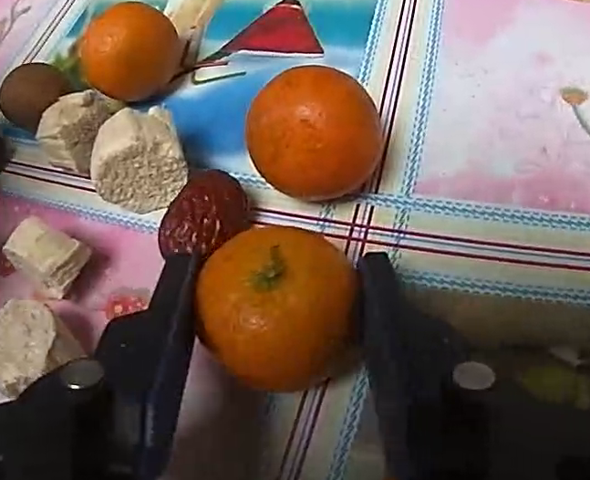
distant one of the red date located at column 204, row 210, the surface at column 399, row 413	red date located at column 204, row 210
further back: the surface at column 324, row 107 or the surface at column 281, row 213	surface at column 281, row 213
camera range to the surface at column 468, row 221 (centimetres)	14
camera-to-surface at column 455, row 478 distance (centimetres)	7
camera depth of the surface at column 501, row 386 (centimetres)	8
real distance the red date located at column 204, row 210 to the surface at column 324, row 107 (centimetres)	4
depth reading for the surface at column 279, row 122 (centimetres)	13
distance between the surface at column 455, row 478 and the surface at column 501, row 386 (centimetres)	2
